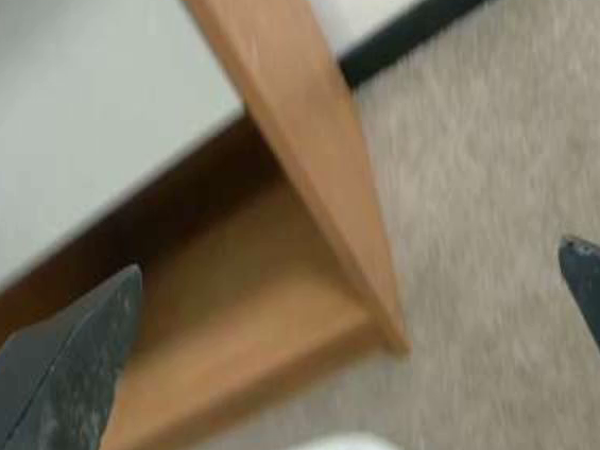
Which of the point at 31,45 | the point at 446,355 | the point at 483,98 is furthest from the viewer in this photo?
the point at 483,98

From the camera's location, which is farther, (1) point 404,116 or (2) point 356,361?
(1) point 404,116

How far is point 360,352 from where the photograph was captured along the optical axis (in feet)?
1.849

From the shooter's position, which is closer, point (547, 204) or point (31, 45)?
point (31, 45)

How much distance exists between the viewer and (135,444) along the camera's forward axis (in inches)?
24.18

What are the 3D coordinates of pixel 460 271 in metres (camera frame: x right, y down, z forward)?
(0.178, 0.038, 0.570)

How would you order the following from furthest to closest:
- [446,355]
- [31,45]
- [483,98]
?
[483,98]
[446,355]
[31,45]

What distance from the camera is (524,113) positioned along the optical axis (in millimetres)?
626

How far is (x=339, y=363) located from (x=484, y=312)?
159 millimetres

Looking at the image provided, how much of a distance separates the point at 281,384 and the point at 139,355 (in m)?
0.197

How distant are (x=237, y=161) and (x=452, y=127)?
296 mm

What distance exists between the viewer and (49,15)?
332 mm

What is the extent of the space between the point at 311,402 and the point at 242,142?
30.8 centimetres

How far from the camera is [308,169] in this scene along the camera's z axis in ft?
1.386

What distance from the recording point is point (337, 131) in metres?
0.586

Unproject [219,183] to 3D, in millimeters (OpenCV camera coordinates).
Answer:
(-113, -45, 732)

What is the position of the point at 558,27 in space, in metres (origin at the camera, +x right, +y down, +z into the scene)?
(0.337, -0.194, 0.661)

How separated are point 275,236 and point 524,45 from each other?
382mm

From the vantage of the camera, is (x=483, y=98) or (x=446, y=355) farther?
(x=483, y=98)

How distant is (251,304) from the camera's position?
1.943 ft

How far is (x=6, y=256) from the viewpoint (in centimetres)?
44.2

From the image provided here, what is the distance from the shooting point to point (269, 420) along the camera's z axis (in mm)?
591

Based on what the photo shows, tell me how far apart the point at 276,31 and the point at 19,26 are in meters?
0.220
